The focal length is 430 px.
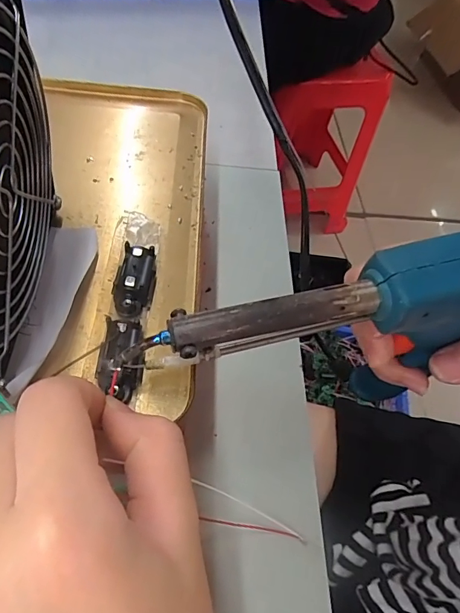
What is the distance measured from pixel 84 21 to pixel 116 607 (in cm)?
55.7

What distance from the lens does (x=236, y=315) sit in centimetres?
16.3

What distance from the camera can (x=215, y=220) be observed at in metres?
0.33

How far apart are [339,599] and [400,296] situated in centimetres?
27.9

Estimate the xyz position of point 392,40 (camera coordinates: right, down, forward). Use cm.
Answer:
(68.2, -116.8, 200.8)

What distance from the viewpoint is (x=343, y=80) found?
3.510 feet

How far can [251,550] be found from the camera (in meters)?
0.21

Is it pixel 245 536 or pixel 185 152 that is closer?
pixel 245 536

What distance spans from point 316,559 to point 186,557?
0.389ft

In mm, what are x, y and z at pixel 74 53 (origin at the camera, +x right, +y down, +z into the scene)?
(-177, -283, 459)

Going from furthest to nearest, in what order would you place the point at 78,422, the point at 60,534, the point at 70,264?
1. the point at 70,264
2. the point at 78,422
3. the point at 60,534

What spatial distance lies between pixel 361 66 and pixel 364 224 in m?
0.51

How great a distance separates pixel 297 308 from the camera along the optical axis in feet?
0.55

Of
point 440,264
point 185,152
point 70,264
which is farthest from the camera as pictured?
point 185,152

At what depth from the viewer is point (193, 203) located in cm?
24.4

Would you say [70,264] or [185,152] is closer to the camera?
[70,264]

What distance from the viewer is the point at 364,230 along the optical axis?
4.800ft

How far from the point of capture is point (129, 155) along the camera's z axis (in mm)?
257

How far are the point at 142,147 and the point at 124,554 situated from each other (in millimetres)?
230

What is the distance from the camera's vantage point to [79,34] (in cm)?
45.5

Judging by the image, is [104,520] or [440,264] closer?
[104,520]

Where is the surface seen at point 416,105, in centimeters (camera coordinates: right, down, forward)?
(70.0, -78.2, 180.2)

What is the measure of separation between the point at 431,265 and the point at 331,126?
1410 mm
